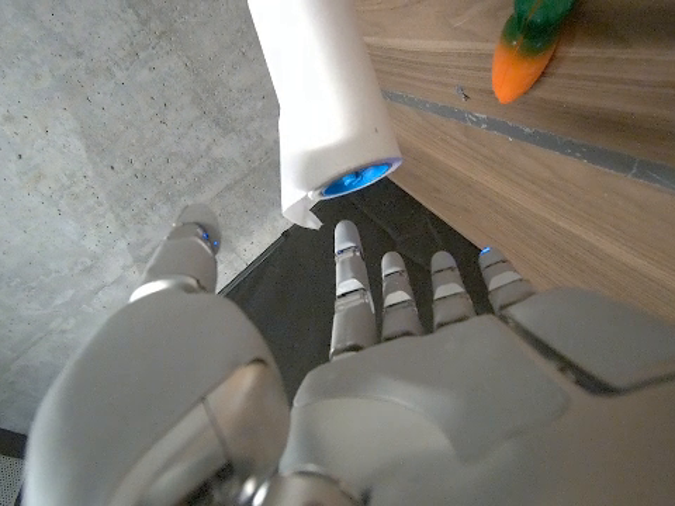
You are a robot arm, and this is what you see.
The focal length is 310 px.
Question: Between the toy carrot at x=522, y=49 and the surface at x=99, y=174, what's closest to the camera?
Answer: The toy carrot at x=522, y=49 is nearer.

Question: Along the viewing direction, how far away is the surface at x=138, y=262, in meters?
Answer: Its depth is about 0.89 m.

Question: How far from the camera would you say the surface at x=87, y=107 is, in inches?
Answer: 30 in or so.

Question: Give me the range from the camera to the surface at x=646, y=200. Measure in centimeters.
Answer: The surface at x=646, y=200 sits about 23 cm away.

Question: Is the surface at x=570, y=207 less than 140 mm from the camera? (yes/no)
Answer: no

